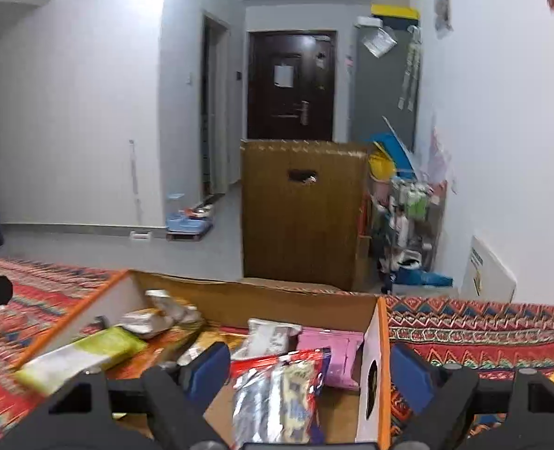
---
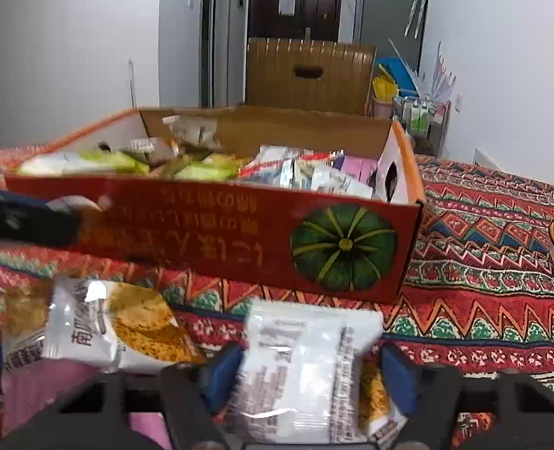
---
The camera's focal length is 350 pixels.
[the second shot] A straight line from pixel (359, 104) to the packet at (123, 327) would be 0.978 metres long.
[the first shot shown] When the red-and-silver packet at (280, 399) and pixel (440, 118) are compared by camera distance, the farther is pixel (440, 118).
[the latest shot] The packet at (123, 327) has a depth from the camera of 0.135 metres.
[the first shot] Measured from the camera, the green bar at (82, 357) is 0.282 metres away.
